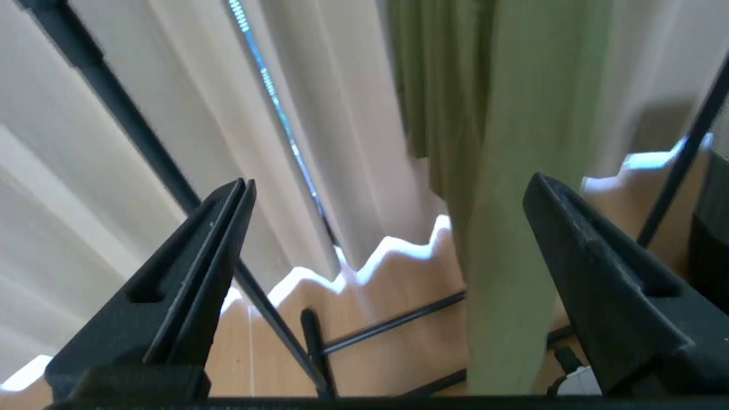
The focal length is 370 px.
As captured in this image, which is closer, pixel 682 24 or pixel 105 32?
pixel 105 32

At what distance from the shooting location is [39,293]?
0.759 m

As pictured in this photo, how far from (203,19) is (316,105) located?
21.0 centimetres

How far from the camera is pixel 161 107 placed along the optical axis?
56.7 cm

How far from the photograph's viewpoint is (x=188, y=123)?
0.597 meters

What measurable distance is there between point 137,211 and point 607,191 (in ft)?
3.678

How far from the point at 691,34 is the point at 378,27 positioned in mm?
620

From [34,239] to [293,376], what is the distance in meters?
0.580

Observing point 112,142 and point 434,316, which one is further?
point 434,316

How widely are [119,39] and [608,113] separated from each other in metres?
0.916

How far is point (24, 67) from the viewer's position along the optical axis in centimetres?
49.1

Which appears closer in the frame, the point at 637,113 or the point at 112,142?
the point at 112,142

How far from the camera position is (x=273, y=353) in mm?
895

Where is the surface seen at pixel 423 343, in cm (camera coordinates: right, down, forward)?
(14.3, 31.5, 83.9)

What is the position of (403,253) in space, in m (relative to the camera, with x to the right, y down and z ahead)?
(0.117, 0.131, 1.001)

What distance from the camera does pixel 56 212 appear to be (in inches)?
24.94

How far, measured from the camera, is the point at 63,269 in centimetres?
74.2

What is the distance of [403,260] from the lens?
990mm

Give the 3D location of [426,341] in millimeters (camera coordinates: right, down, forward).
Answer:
(151, 311, 840)

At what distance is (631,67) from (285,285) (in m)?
0.918

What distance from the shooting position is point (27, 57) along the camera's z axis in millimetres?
483
